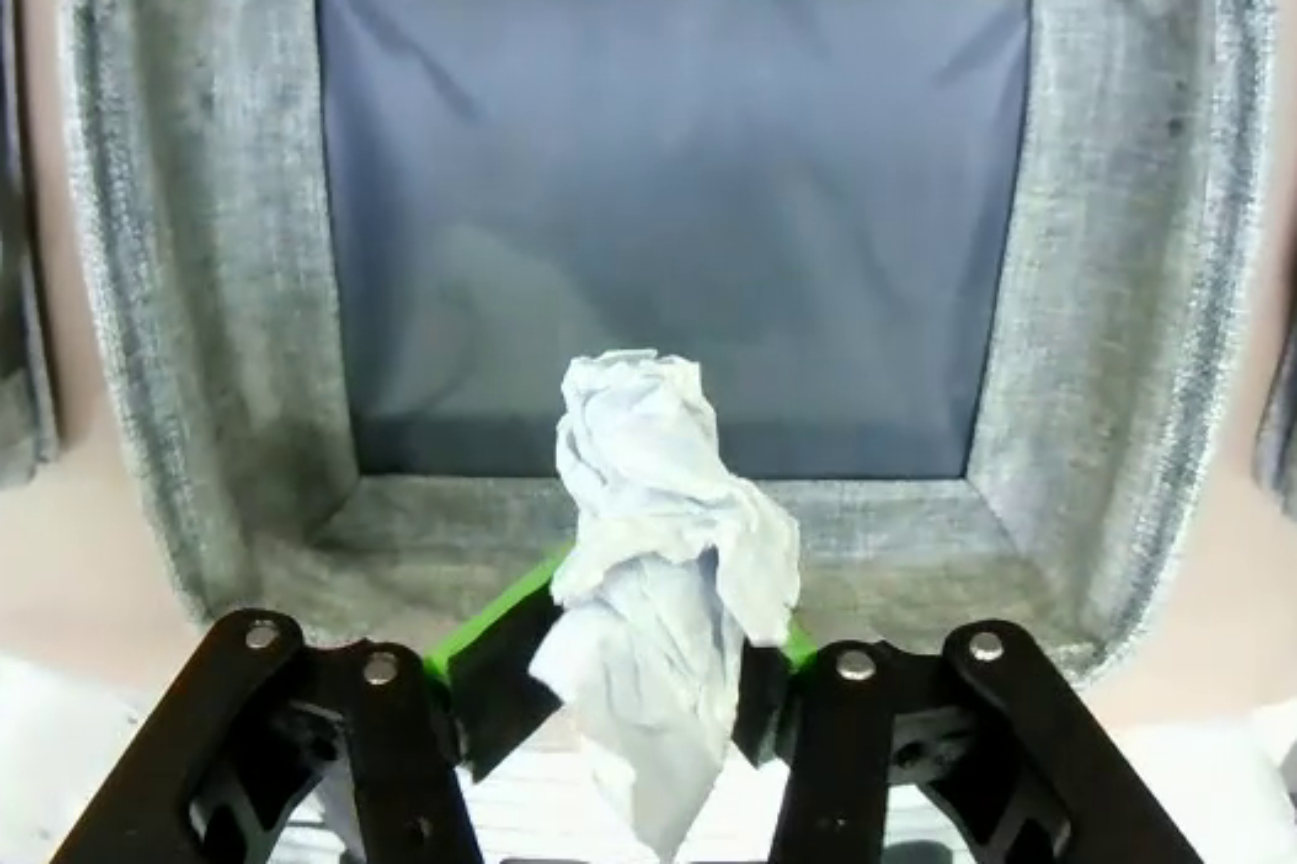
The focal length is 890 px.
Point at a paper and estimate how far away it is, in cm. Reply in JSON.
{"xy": [682, 567], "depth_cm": 11.4}
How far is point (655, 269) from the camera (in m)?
0.263
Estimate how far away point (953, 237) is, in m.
0.251
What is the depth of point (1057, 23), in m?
0.221
